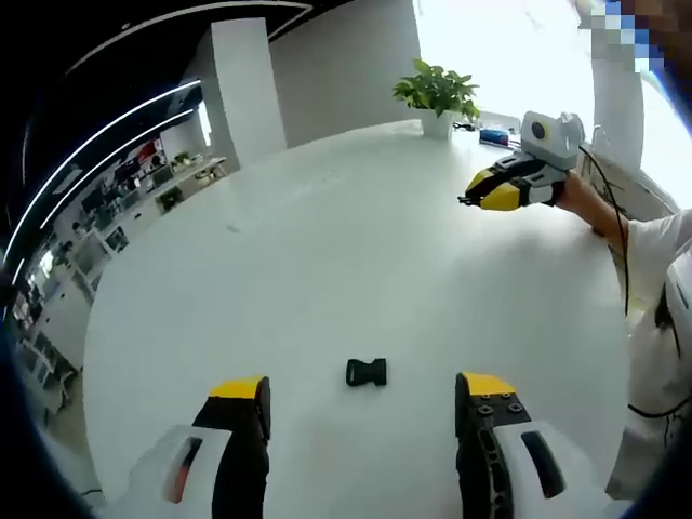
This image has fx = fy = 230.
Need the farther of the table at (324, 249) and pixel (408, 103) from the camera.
Pixel (408, 103)
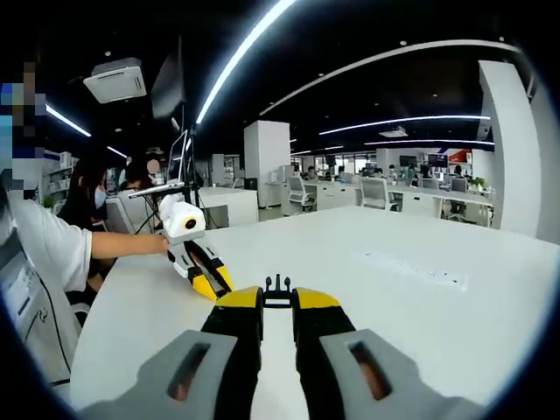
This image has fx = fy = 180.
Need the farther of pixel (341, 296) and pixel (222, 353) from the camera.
Pixel (341, 296)
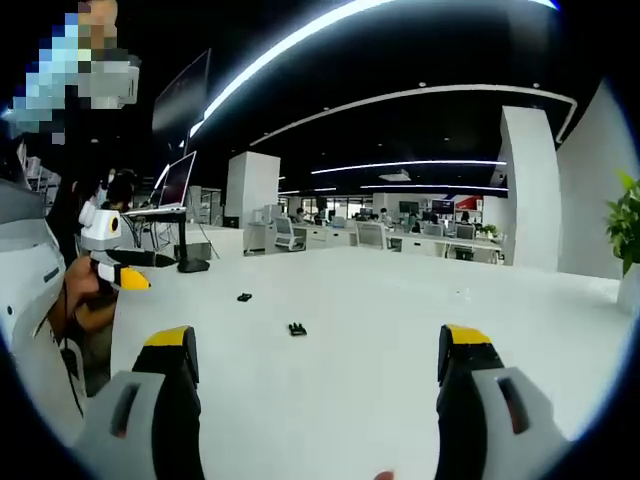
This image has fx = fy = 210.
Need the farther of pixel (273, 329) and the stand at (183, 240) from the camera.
The stand at (183, 240)
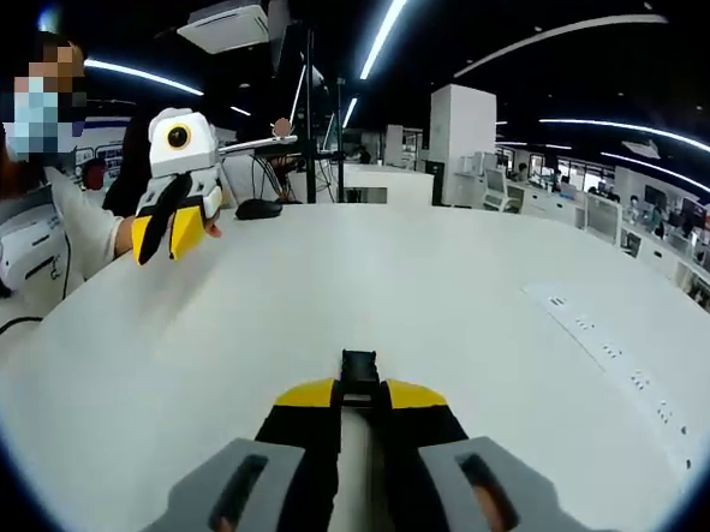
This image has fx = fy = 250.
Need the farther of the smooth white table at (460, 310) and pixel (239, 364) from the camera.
The smooth white table at (460, 310)
